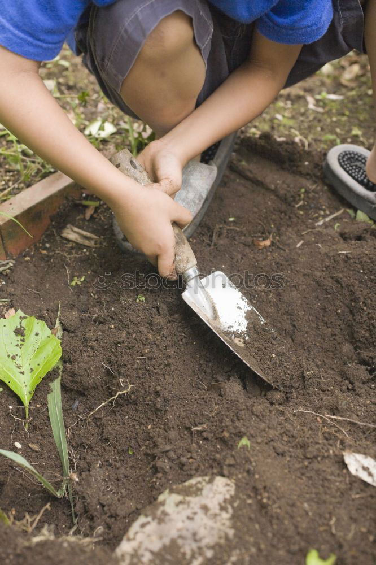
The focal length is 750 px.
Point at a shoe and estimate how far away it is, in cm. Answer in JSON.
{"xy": [192, 186], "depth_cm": 80.8}
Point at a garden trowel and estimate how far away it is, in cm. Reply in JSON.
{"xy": [215, 295], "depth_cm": 74.5}
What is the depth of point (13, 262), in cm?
79.3
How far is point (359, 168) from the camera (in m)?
0.890
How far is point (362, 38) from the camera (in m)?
0.795
